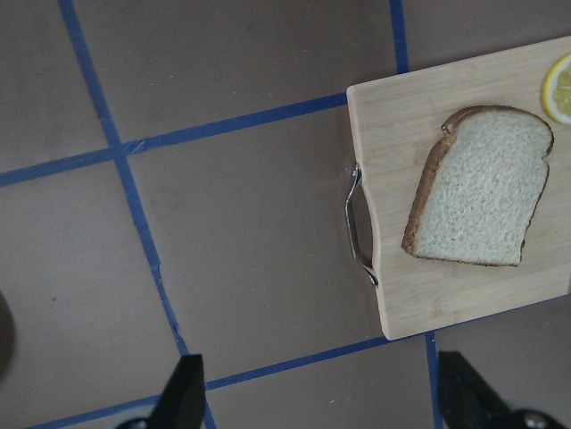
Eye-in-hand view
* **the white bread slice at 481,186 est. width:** 4.1 inches.
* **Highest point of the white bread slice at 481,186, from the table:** 1.1 inches.
